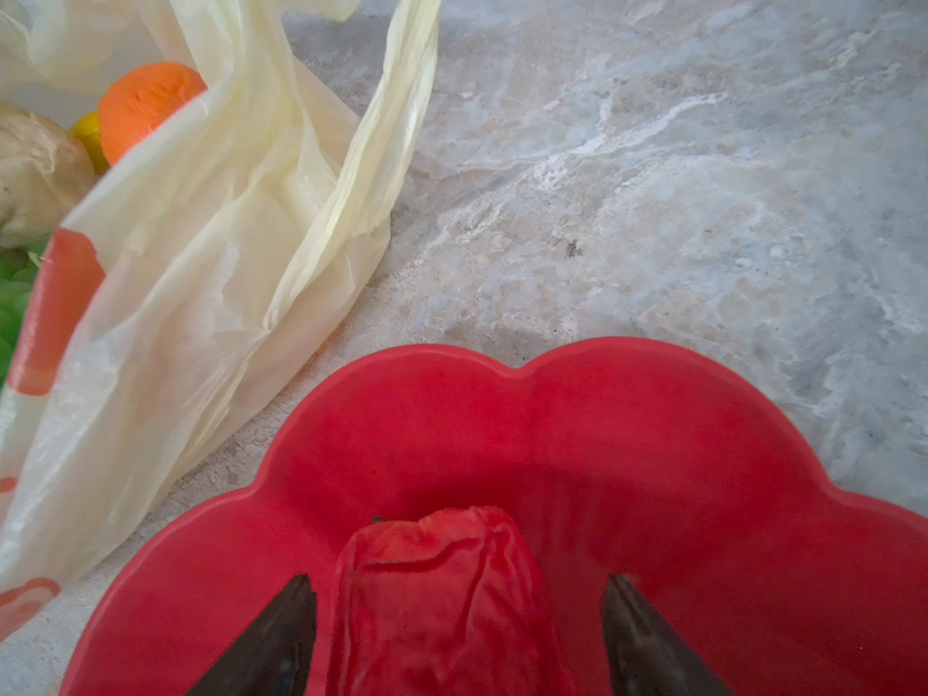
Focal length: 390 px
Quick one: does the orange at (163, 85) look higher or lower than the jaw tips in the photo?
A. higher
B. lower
A.
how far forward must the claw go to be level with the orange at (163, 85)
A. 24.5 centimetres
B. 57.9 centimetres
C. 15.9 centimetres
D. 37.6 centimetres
C.
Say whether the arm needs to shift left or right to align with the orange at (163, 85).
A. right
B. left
B.
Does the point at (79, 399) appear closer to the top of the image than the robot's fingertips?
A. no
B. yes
B.
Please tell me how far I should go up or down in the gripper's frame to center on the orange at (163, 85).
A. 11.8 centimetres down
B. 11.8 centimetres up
B.
